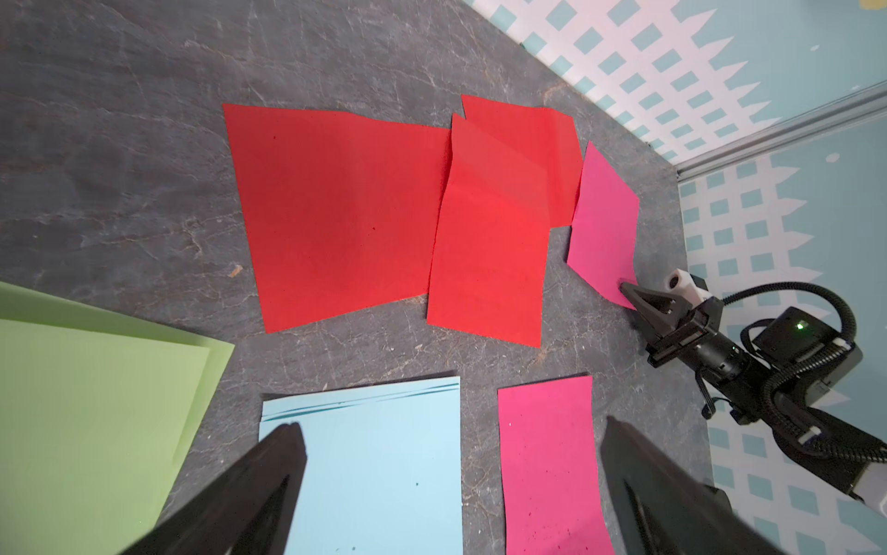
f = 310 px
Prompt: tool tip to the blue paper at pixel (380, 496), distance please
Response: 6.7 inches

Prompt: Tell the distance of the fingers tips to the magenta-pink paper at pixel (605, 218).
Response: 17.5 inches

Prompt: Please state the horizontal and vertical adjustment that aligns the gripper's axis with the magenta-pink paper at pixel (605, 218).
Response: right 9.1 inches; down 2.2 inches

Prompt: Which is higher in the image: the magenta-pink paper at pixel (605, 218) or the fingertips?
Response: the magenta-pink paper at pixel (605, 218)

